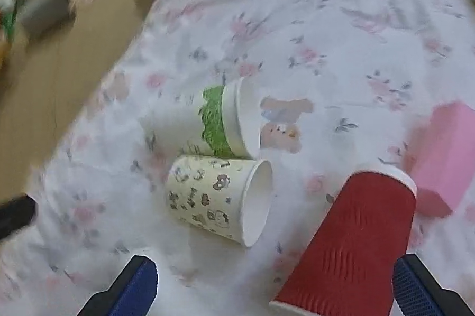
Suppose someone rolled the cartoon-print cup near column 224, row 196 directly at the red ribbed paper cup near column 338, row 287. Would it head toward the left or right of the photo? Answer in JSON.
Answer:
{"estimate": "right"}
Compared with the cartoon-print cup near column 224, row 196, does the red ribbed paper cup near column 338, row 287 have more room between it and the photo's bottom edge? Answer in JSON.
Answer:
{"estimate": "no"}
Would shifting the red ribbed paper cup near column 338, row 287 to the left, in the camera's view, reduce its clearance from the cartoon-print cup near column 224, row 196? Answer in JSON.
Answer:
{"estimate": "yes"}
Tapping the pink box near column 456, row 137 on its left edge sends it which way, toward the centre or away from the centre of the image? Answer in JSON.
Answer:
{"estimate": "away from the centre"}
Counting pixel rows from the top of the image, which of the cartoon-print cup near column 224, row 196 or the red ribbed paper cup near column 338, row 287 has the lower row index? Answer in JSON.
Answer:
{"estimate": "the cartoon-print cup"}
